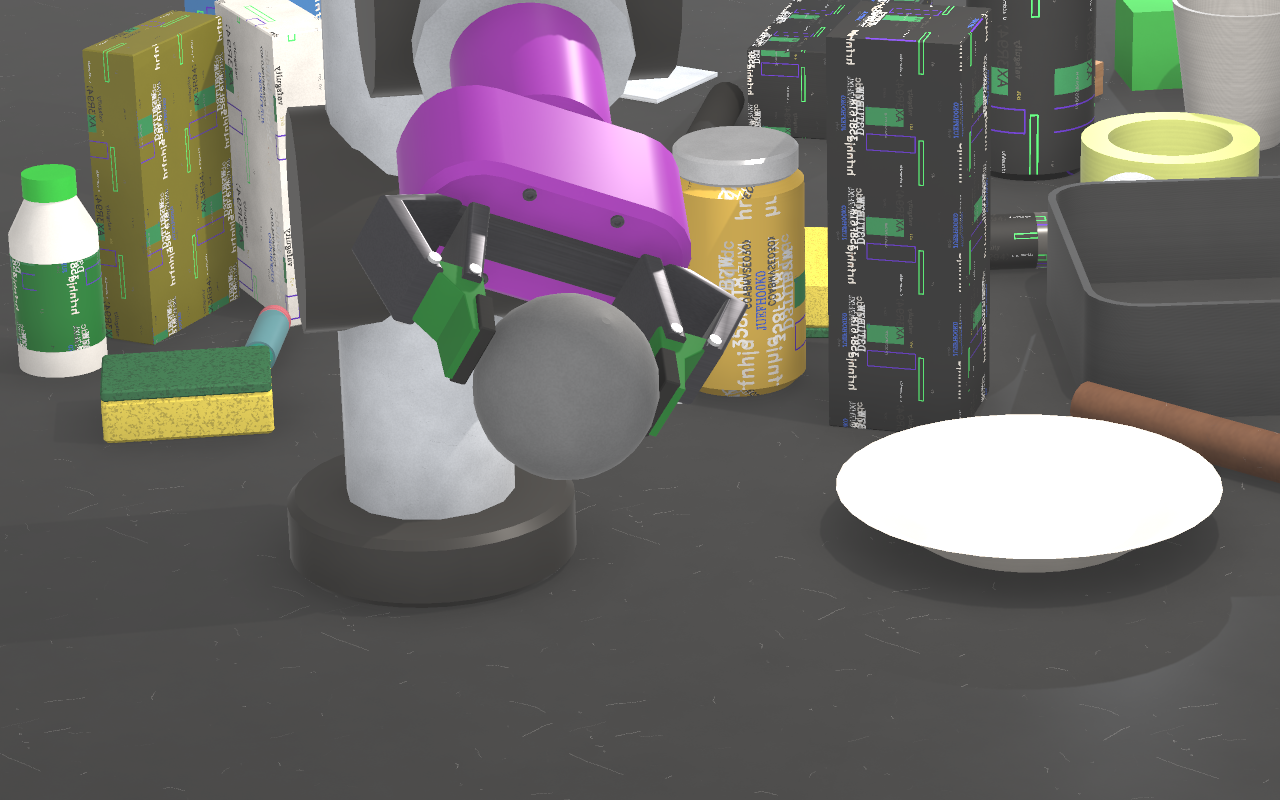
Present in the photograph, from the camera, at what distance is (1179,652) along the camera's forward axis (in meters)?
1.800

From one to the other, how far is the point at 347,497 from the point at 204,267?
1.270 ft

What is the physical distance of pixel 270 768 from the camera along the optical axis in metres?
1.710

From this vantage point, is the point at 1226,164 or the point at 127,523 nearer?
the point at 127,523

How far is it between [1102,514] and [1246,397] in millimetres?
168

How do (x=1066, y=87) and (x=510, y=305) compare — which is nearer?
(x=510, y=305)

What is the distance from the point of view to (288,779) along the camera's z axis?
1.700 metres

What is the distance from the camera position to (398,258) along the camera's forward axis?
1.330m

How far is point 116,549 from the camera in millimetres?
1946

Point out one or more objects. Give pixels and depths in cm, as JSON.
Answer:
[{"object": "marker", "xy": [270, 330], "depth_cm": 219.1}]

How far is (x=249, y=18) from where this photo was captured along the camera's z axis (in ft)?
7.294

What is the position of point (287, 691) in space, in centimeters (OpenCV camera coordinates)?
(-16.1, 13.3, 178.4)

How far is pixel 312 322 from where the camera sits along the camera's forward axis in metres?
1.841

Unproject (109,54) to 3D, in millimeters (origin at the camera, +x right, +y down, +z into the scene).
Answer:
(-295, -192, 2171)

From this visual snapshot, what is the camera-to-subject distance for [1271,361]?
81.38 inches

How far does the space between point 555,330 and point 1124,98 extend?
1.392m

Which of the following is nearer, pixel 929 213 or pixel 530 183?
pixel 530 183

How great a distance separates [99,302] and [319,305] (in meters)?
0.385
